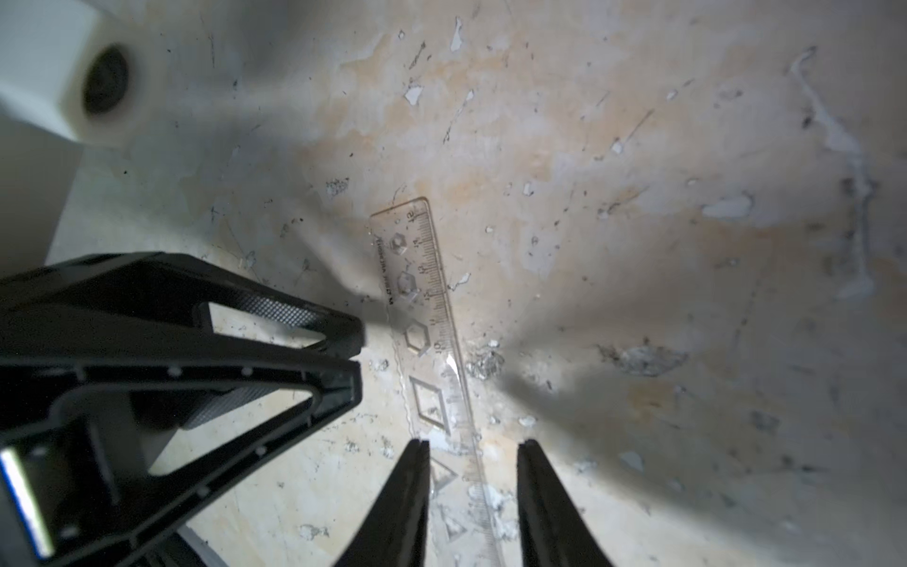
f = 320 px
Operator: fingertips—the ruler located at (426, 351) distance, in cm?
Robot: 4.7 cm
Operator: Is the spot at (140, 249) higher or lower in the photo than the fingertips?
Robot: higher
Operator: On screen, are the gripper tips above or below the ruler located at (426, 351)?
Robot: below
